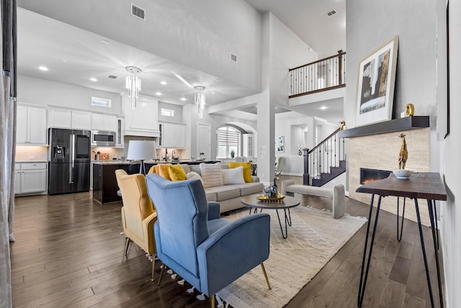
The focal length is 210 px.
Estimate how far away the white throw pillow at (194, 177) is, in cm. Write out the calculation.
Edges: (186, 174), (202, 179)
True size ≈ 29.2 cm
Size in the image = sqrt((202 - 186)^2 + (179 - 174)^2) = 17 px
Depth = focal length * true size / size in the image = 210 * 29.2 / 17 = 360.7 cm
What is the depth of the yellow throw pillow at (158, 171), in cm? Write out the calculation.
Edges: (148, 172), (171, 179)
True size ≈ 37.1 cm
Size in the image = sqrt((171 - 148)^2 + (179 - 172)^2) = 24 px
Depth = focal length * true size / size in the image = 210 * 37.1 / 24 = 324.6 cm
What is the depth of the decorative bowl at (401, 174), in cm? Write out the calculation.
Edges: (392, 173), (412, 173)
True size ≈ 17.9 cm
Size in the image = 412 - 392 = 20 px
Depth = focal length * true size / size in the image = 210 * 17.9 / 20 = 187.9 cm
